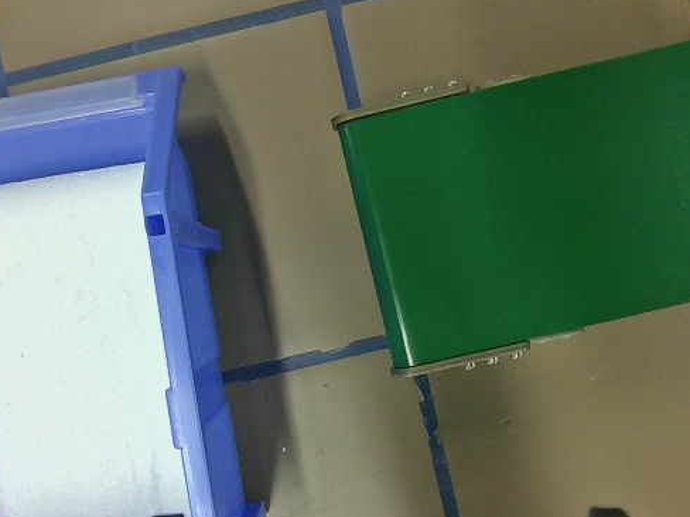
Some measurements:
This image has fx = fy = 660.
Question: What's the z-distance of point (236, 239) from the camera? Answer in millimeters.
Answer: The camera is 453 mm from point (236, 239).

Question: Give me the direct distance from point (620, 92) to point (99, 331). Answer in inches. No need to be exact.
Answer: Somewhere around 14 in.

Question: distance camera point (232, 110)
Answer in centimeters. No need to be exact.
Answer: Depth: 46 cm.

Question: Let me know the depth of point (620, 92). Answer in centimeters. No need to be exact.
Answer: About 39 cm.

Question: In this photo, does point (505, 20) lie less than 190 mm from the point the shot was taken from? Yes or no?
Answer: No

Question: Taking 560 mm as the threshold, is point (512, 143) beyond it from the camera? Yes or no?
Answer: No

